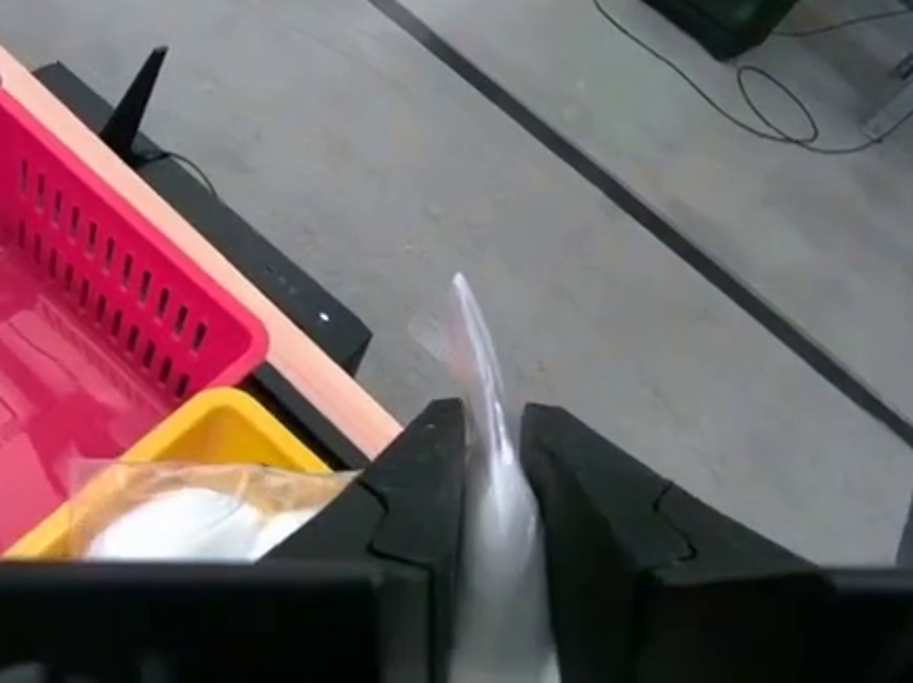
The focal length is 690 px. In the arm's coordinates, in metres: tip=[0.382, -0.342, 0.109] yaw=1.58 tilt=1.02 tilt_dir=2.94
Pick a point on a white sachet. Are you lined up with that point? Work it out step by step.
White sachet: at (478, 431)
Where the gripper would land if it went straight down: (337, 593)
Error right in the picture ≈ -0.006 m (measured parallel to the ground, though from here the point appears right of the landing spot)
Error up in the picture ≈ -0.007 m (measured parallel to the ground, though from here the point appears above the landing spot)
Picture right, in the arm's axes = (cos(yaw), sin(yaw)) = (cos(1.58), sin(1.58)) = (-0.009, 1.000)
Picture up, in the arm's axes = (-sin(yaw), cos(yaw)) = (-1.000, -0.009)
Move = error right · picture right + error up · picture up = -0.006 · (-0.009, 1.000) + (-0.007) · (-1.000, -0.009) = (0.007, -0.006) m
New position = tip + move = (0.382, -0.342) + (0.007, -0.006) = (0.389, -0.348) m
Distance to move = √(0.007² + (-0.006)²) = 0.009 m
Lined up (within 0.02 m)? 0.009 < 0.02, so yes
